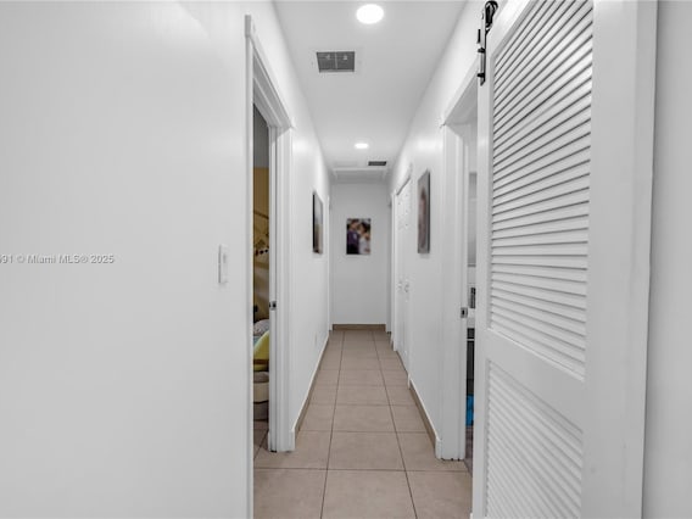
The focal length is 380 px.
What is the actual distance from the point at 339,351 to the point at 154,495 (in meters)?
4.22

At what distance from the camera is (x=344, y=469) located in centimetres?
221

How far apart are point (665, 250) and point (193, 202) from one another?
3.31 feet

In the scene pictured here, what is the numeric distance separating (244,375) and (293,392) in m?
1.11

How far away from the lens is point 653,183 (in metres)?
0.67

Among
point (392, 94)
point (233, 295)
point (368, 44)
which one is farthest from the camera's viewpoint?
point (392, 94)

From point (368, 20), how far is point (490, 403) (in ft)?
6.45

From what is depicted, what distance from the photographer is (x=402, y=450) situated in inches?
96.7

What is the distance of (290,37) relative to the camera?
2.21m

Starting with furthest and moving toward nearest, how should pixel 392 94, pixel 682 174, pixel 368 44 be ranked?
1. pixel 392 94
2. pixel 368 44
3. pixel 682 174

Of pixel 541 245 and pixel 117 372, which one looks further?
pixel 541 245

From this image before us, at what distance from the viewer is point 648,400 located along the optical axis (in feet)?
2.27

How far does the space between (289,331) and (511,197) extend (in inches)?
63.4

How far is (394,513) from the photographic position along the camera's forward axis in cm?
186

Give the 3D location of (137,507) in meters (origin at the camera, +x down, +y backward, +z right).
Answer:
(0.48, -0.75, -0.41)

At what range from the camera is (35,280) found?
519 millimetres

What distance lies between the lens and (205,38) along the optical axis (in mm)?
1040

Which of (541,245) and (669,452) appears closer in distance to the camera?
(669,452)

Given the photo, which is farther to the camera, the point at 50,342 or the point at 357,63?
the point at 357,63

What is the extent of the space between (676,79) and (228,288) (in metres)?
1.20

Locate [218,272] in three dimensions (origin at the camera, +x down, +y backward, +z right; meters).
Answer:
(0.04, -1.18, -0.39)

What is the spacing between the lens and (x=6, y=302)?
484mm

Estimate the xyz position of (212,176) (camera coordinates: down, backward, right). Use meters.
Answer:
(-0.24, -1.12, -0.39)
